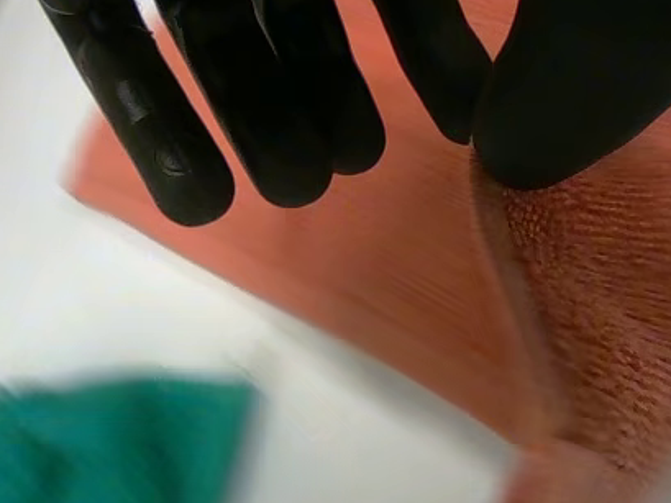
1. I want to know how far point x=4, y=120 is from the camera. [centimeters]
46.8
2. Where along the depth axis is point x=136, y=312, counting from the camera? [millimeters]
323
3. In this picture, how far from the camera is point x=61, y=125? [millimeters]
413
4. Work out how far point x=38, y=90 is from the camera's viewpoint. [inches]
17.8
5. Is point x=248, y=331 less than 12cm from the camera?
No.
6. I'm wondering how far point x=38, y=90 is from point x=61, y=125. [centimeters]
5.9
